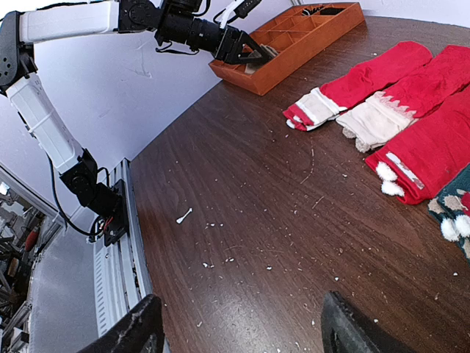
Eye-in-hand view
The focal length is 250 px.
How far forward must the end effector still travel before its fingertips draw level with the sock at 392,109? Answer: 21.1 centimetres
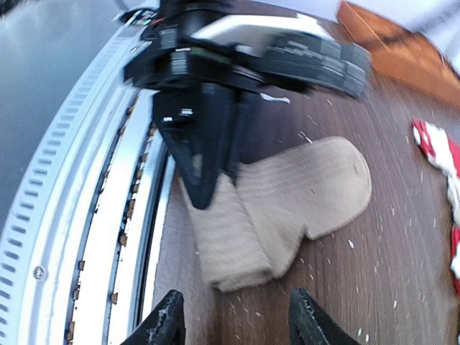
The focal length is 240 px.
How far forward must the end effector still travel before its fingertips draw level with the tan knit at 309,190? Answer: 12.1 centimetres
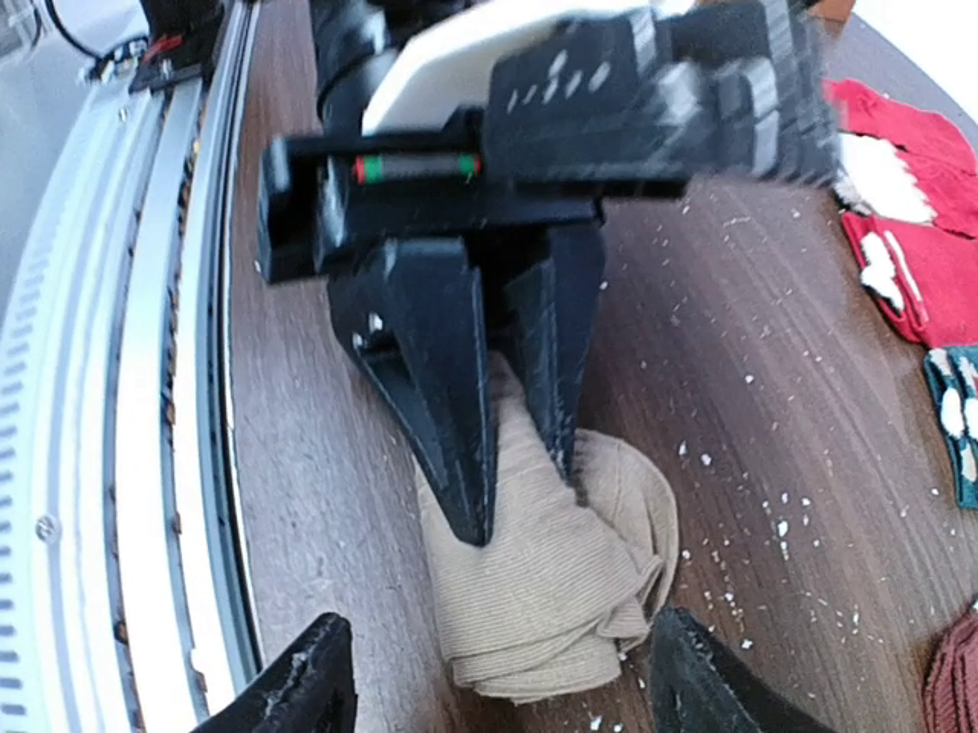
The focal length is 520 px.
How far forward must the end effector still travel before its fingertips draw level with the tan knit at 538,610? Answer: 1.8 centimetres
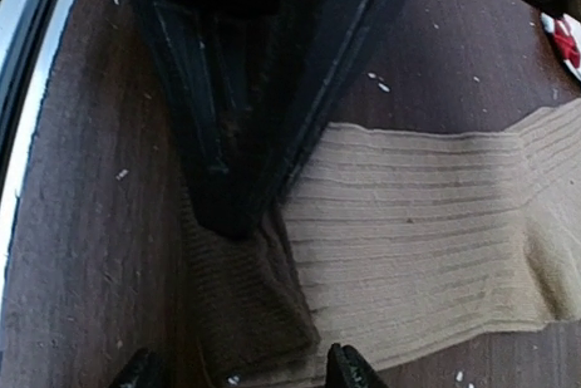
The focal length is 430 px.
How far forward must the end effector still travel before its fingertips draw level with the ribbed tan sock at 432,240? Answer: 5.3 centimetres
